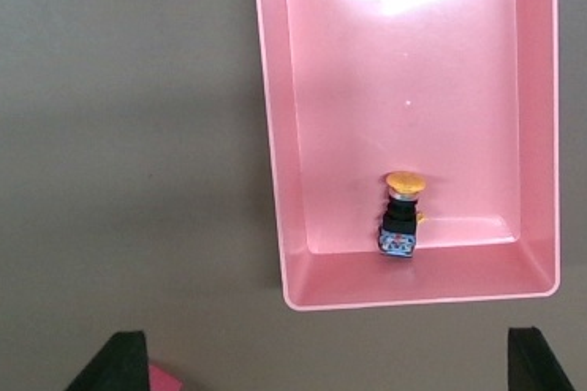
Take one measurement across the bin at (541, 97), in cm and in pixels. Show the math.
Actual size ≈ 24.5 cm
Edge pixels: (267, 124), (558, 105)
Size in pixels = √((558 − 267)² + (124 − 105)²) = 292 px
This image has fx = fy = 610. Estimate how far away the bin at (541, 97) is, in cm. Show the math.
Depth = focal length × actual size / size in pixels = 610 × 24.5 / 292 = 51.2 cm
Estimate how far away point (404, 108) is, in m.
0.603
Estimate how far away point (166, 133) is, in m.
0.610
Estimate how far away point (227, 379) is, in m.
0.662
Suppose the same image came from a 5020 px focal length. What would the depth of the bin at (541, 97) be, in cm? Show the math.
Depth = focal length × actual size / size in pixels = 5020 × 24.5 / 292 = 421.2 cm
